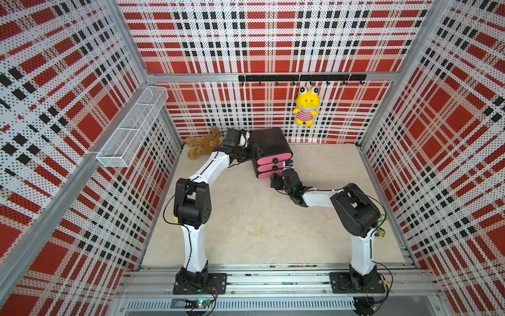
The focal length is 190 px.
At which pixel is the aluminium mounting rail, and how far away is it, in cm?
(279, 281), 76.4 cm
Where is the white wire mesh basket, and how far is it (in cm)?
(137, 122), 80.3 cm
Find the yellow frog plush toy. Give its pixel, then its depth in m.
(307, 100), 0.937 m
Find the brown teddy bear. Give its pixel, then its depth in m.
(200, 146), 1.148 m
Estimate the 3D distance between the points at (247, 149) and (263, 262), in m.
0.484
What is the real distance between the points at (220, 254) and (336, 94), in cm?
97.2
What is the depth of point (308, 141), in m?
1.279
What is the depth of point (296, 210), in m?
0.953
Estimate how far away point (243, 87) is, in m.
0.983
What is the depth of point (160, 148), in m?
1.065
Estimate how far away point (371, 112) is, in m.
1.096
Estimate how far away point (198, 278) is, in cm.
64.2
